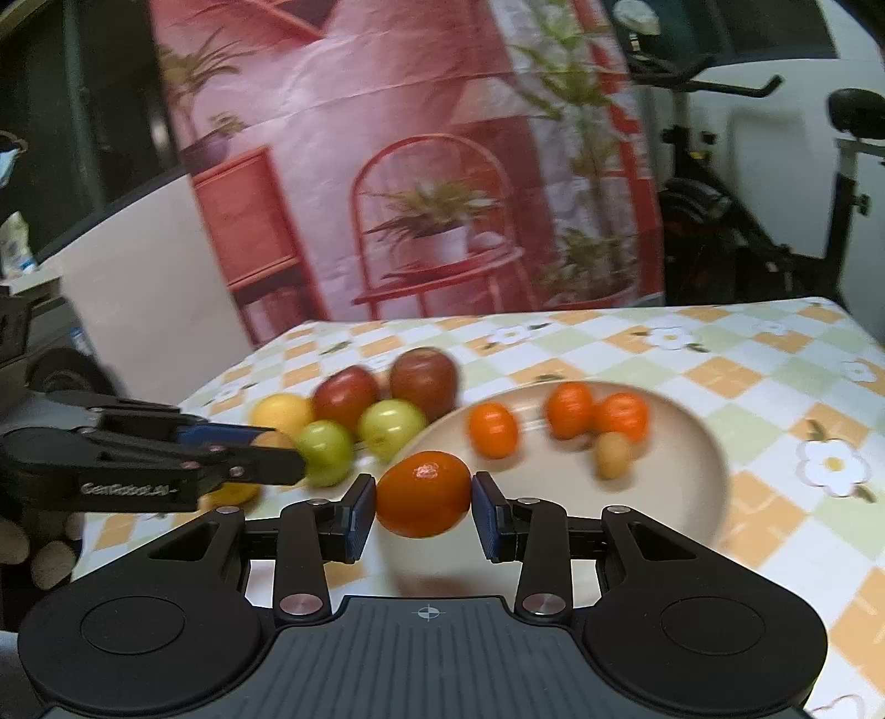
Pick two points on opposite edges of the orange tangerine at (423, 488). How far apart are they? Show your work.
True size ~ 3.1 cm
Endpoints: (423, 452), (423, 538)
Size in pixels = 538 - 452 = 86 px
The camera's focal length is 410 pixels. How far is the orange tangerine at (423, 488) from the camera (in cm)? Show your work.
Distance = focal length * true size / size in pixels = 410 * 3.1 / 86 = 14.8 cm
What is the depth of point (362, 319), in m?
1.02
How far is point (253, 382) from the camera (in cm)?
55.8
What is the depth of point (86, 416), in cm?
15.7
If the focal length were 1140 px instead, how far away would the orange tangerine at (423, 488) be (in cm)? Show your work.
Distance = focal length * true size / size in pixels = 1140 * 3.1 / 86 = 41.1 cm
